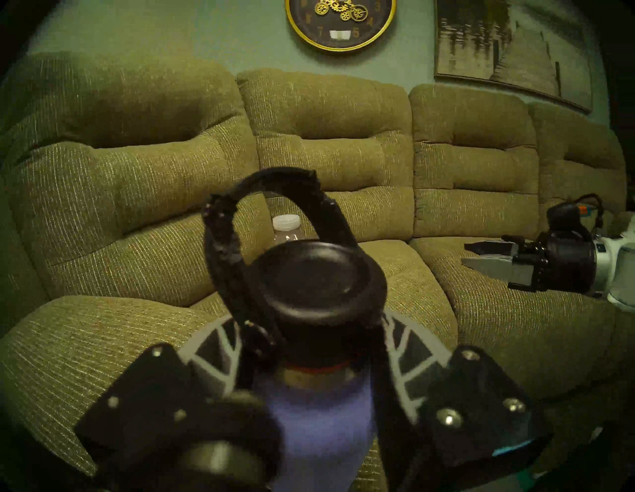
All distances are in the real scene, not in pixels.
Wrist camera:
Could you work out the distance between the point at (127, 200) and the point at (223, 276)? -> Approx. 544 mm.
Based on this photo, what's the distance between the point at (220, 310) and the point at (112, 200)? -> Approx. 324 mm.
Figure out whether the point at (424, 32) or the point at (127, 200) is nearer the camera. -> The point at (127, 200).
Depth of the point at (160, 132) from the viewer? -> Approx. 564 mm.
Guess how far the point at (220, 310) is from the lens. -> Approx. 518 mm.
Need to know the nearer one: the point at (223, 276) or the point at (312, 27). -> The point at (223, 276).
